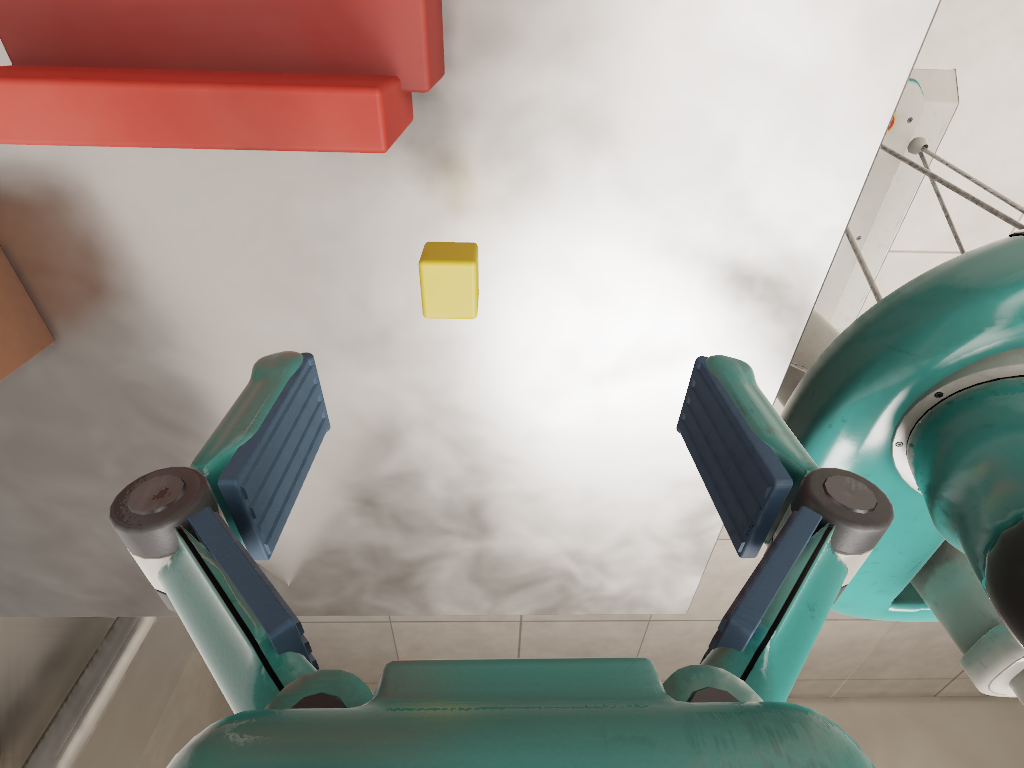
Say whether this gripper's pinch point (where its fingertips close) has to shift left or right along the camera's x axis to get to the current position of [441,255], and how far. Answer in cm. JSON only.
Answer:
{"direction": "left", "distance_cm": 2.5}

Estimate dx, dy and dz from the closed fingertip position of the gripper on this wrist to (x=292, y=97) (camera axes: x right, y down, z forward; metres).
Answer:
(-0.062, -0.084, 0.011)

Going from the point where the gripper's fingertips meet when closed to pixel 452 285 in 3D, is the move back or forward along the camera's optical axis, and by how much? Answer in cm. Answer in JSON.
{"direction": "forward", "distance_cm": 6.0}

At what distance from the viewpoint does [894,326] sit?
0.432 metres

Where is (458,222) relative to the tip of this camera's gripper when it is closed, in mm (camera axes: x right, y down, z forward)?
(-26, -85, 128)

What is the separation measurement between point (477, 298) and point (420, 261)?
0.089 feet

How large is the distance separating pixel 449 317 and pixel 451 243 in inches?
1.18

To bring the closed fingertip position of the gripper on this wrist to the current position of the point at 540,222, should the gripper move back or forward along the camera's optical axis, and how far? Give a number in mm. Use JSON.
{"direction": "forward", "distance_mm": 129}

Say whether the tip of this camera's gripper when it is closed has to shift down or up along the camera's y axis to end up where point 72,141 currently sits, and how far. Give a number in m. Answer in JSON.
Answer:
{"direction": "up", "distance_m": 0.074}

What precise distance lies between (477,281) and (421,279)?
2.2 cm

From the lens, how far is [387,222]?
263 mm

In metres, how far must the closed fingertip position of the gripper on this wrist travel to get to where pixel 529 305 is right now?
0.164

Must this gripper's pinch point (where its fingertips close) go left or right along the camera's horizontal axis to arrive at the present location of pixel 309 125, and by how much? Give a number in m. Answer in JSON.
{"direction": "left", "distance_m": 0.059}

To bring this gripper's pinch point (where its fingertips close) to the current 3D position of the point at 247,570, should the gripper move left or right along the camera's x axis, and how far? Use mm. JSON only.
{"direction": "left", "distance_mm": 39}

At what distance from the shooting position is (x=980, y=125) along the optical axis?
1.068m

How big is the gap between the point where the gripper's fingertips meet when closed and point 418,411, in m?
0.210

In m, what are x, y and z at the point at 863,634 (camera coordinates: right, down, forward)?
(1.577, 1.124, 2.284)

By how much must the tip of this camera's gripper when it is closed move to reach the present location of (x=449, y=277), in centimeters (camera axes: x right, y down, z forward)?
(-2.2, -4.2, 5.8)

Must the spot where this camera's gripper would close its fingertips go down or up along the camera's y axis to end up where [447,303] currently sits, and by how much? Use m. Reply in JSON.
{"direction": "up", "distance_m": 0.033}

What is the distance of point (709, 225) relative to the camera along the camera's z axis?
26.8 centimetres
